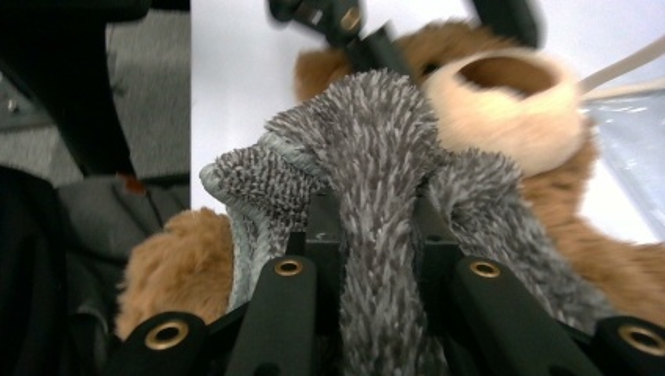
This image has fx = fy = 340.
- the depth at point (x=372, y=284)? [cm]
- Roughly 7.2 cm.
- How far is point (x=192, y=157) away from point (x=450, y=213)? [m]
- Estimated: 0.193 m.
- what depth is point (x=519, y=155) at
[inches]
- That's 3.8 in.
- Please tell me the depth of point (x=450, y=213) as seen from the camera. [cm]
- Looks like 9.1 cm.
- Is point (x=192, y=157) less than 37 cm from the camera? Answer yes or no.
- yes
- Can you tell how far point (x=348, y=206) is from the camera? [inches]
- It's about 3.3 in away.
